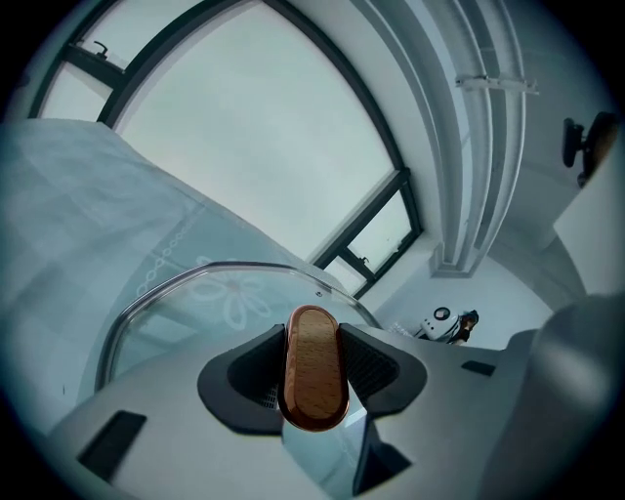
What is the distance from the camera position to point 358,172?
983 millimetres

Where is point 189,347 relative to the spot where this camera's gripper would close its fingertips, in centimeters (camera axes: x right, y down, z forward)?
(-13.5, 4.6, 0.0)

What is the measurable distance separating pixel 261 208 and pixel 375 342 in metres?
0.923

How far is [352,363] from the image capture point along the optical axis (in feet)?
0.255

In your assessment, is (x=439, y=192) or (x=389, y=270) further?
(x=389, y=270)

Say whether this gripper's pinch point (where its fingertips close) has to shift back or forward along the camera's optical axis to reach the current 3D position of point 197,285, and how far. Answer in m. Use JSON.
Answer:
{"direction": "forward", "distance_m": 0.068}

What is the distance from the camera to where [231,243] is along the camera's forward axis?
0.344 metres

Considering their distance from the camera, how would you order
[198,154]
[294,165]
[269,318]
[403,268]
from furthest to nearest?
[403,268]
[294,165]
[198,154]
[269,318]

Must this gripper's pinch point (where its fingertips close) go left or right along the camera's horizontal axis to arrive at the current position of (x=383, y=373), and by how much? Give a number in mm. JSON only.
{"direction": "right", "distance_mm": 24}

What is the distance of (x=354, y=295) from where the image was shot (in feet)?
5.884

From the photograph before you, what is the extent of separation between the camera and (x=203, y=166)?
23.96 inches

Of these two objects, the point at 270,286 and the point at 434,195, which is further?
the point at 434,195

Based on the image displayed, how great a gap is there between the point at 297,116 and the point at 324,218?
0.684 meters

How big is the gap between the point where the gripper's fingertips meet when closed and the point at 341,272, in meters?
1.402

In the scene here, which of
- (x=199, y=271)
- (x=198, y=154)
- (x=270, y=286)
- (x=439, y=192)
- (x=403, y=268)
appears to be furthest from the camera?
(x=403, y=268)

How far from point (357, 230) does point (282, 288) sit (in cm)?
93.3

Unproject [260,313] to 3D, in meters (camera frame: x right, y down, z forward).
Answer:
(-0.090, 0.108, 0.234)

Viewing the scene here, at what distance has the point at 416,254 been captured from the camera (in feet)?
5.050

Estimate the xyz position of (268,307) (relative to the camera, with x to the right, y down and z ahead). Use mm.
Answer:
(-84, 107, 265)

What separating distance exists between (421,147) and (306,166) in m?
0.798

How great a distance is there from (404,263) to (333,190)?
1.255m

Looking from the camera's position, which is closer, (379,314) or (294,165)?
(294,165)

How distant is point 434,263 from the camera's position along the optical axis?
173.4 centimetres

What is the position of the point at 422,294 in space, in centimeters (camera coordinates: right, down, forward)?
(177.5, 70.2, 201.5)

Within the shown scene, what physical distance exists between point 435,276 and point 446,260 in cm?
33.8

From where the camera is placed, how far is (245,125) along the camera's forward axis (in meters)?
0.587

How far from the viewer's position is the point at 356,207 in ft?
3.740
